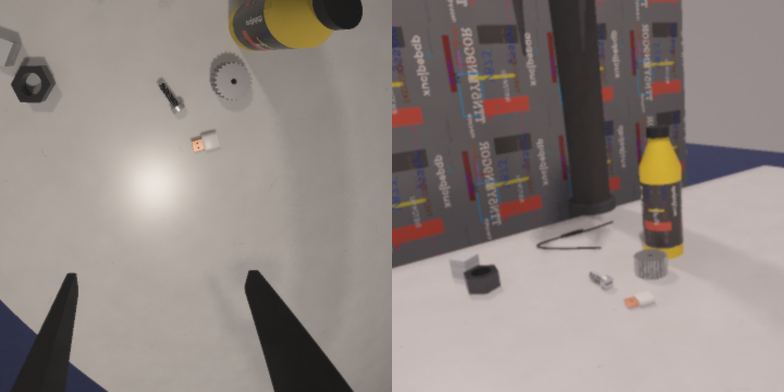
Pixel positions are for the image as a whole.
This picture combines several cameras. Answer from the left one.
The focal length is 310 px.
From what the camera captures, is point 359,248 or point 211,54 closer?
point 211,54

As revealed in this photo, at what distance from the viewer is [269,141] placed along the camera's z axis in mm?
355

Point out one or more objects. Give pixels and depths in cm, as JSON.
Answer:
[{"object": "gear", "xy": [224, 81], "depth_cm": 29.6}, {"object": "bolt", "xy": [171, 98], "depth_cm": 30.7}, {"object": "nut", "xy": [22, 83], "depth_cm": 27.0}, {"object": "bottle", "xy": [291, 23], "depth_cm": 18.4}, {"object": "plug", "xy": [206, 141], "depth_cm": 33.5}]

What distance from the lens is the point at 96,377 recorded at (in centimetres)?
49.1

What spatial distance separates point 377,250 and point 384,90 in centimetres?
25.5

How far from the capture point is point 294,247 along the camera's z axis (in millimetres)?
425

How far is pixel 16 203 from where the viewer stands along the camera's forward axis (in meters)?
0.33

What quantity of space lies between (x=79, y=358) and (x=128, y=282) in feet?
0.68

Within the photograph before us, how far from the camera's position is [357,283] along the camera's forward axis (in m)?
0.48

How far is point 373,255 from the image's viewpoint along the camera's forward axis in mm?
465

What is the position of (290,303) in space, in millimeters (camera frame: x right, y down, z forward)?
(158, 170, 472)

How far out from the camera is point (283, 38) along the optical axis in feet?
0.67

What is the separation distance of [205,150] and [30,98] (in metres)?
0.19

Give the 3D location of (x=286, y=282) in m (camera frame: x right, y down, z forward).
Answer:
(0.142, 0.129, 0.451)

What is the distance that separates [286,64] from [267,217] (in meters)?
0.19

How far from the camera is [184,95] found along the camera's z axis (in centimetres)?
31.8
